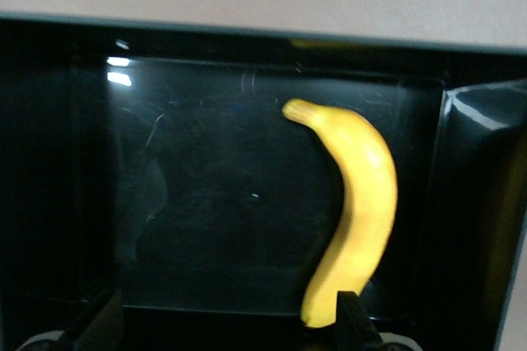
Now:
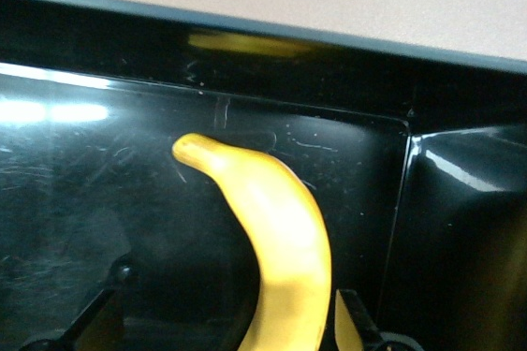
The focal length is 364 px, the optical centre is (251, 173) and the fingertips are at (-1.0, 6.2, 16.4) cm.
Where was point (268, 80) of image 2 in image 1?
[345, 61]
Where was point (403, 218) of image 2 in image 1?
[440, 150]
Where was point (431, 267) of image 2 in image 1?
[460, 180]
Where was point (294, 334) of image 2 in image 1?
[370, 238]
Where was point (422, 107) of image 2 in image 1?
[455, 70]
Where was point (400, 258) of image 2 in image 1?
[438, 177]
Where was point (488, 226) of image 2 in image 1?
[497, 150]
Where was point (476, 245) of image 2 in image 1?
[489, 162]
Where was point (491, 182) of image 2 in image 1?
[501, 121]
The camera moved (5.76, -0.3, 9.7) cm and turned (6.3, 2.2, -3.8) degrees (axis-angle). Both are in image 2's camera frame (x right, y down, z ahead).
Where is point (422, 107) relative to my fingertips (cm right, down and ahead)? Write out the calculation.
Match in image 1: (455, 70)
Lens distortion: small
Corrected for the turn = (455, 70) rotated by (-6.3, -2.2, 3.8) degrees = (438, 126)
Parallax in y = 126 - 107 = 19 px
Pixels from centre = 126 - 173 = -47 px
Depth = (focal length · move down - pixels from centre · move ahead) / parallax = (364 · (-0.3) - (-47) · 9.7) / 19 = (-109.2 - (-455.9)) / 19 = 346.7 / 19 = 18.2 cm
Right of the camera = (x - centre x) · depth / focal length = (422 - 251) · 18.2 / 364 = 8.5 cm
Down from the camera = (y - centre y) · depth / focal length = (107 - 173) · 18.2 / 364 = -3.3 cm
From the fingertips = (right, down, depth) - fingertips = (8.5, -3.3, 18.2) - (-1.0, 6.2, 16.4) = (9.5, -9.5, 1.8) cm
If I closed now, would that point be between the fingertips? no
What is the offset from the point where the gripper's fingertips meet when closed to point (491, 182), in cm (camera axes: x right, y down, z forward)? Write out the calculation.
Match in image 1: (501, 121)
Lens distortion: small, but the parallax is too slight for a reliable depth
Depth ≈ 15.1 cm
Right of the camera = (x - centre x) · depth / focal length = (491 - 251) · 15.1 / 364 = 10.0 cm
Down from the camera = (y - centre y) · depth / focal length = (182 - 173) · 15.1 / 364 = 0.4 cm
From the fingertips = (right, down, depth) - fingertips = (10.0, 0.4, 15.1) - (-1.0, 6.2, 16.4) = (11.0, -5.8, -1.3) cm
If I closed now, would that point be between the fingertips? no
